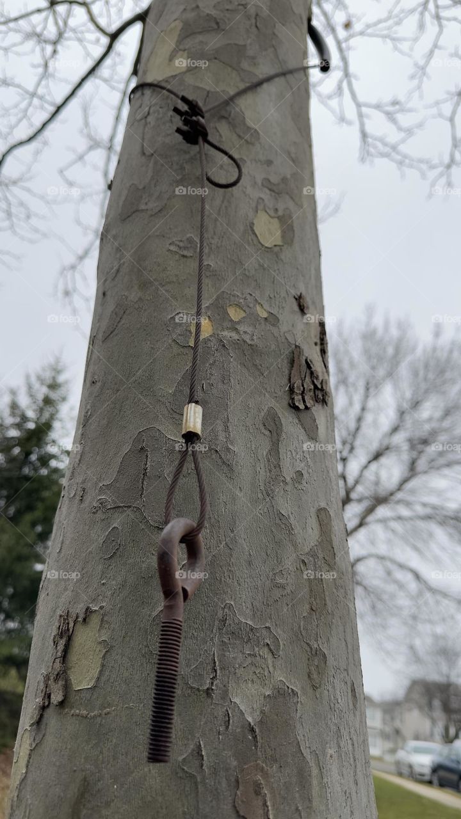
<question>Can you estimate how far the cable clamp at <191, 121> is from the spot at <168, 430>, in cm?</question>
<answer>25.5</answer>
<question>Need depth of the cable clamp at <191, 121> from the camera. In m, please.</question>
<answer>0.567</answer>
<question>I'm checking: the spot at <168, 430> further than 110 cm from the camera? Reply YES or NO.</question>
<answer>NO.</answer>
